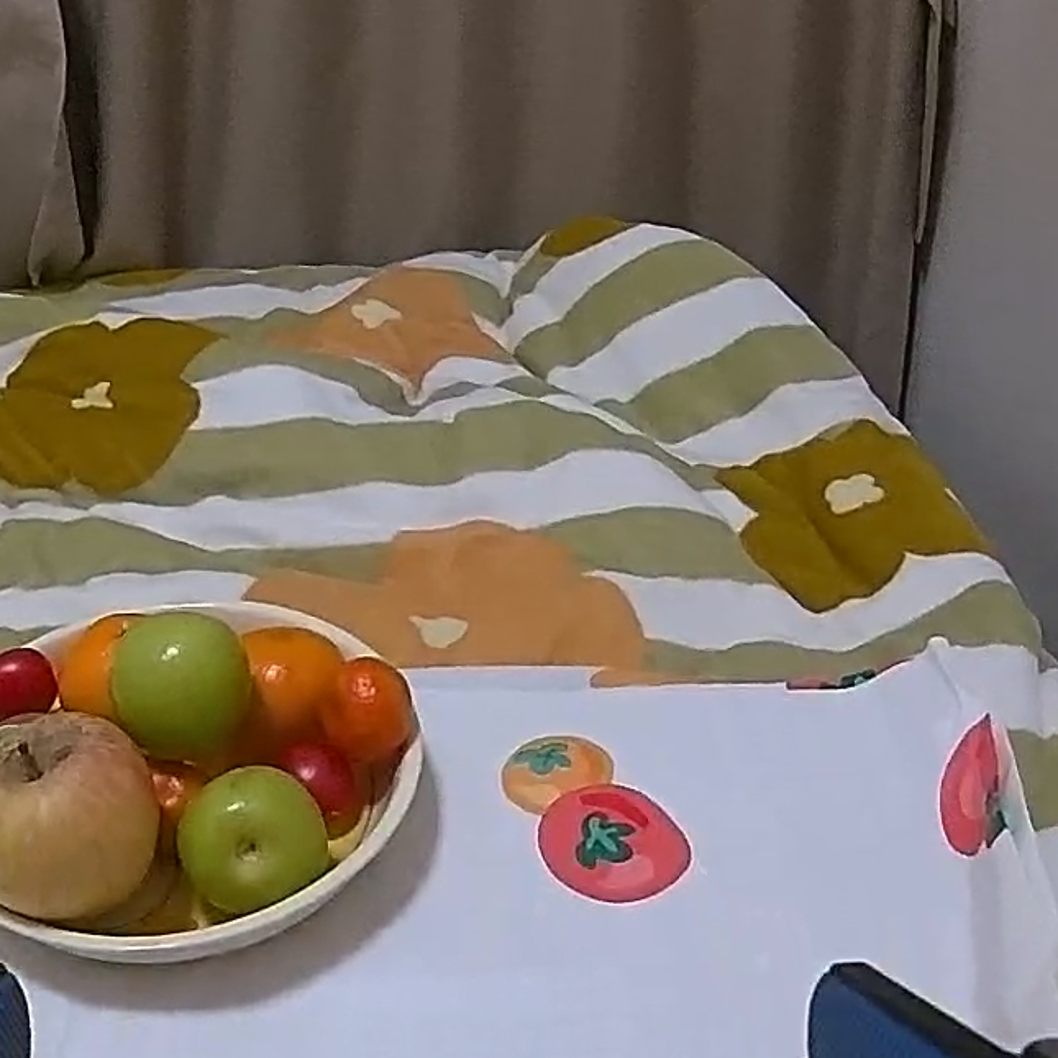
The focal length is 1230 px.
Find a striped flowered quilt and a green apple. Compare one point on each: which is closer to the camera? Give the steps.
Striped flowered quilt: pixel (596, 450), depth ≈ 97.7 cm
Green apple: pixel (248, 835), depth ≈ 41.2 cm
Compare the depths: 41.2 < 97.7
Answer: green apple
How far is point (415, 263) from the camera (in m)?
1.378
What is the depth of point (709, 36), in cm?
129.2
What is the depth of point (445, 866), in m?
0.463
